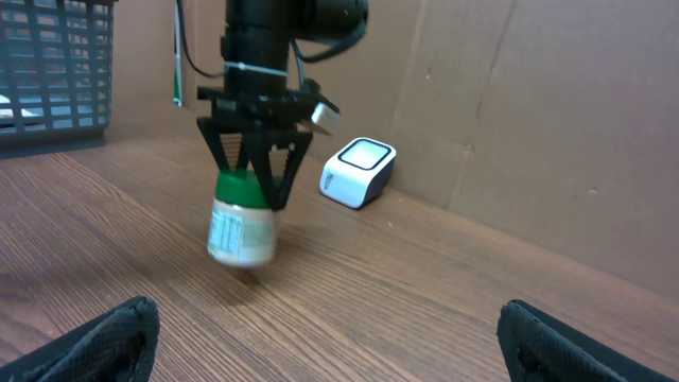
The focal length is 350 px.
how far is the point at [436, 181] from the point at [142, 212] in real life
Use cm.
48.2 centimetres
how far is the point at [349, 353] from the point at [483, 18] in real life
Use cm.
51.3 centimetres
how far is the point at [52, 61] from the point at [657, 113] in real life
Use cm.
85.9 centimetres
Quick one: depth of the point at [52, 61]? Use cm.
51.9 centimetres
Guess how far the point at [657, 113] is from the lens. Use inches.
17.5 inches
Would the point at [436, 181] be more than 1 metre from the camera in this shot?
No
